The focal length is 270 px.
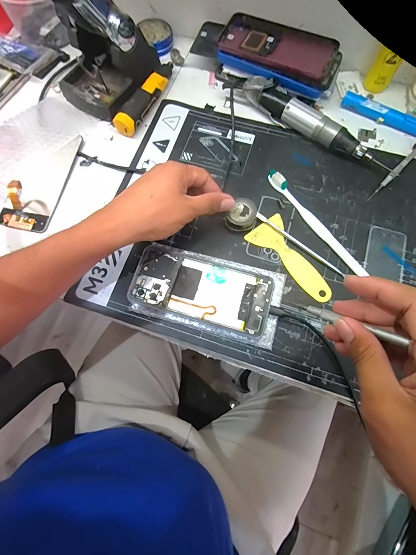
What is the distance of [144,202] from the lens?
0.273 meters

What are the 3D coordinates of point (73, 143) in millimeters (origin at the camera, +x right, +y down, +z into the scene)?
(-196, -195, 399)

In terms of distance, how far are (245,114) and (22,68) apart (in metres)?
0.364

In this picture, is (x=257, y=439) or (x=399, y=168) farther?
(x=257, y=439)

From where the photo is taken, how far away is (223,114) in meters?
0.425

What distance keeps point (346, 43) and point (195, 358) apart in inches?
37.84

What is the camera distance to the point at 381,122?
0.411 metres

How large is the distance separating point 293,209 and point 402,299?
225mm

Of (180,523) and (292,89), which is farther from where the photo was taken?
(292,89)

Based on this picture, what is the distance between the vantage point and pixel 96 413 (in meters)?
0.433

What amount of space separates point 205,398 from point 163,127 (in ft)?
1.715

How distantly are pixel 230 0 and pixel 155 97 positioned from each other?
178 millimetres

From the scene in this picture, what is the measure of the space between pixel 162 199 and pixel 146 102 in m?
0.224

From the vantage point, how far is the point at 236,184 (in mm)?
381

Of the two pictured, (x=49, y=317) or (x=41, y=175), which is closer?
(x=41, y=175)

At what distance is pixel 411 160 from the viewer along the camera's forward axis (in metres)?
0.388

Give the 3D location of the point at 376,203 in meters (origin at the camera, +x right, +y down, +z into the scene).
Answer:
(0.227, -0.100, 0.370)

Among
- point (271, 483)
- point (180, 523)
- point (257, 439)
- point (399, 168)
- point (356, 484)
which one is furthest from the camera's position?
point (356, 484)

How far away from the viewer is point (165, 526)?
25.0 cm

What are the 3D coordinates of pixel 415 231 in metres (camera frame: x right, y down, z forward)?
(0.270, -0.060, 0.359)

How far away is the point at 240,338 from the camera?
313 mm

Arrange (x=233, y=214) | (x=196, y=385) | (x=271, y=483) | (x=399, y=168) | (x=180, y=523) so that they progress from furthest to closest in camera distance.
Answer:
(x=196, y=385) > (x=271, y=483) > (x=399, y=168) > (x=233, y=214) > (x=180, y=523)

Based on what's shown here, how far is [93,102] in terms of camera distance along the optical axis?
40.5cm
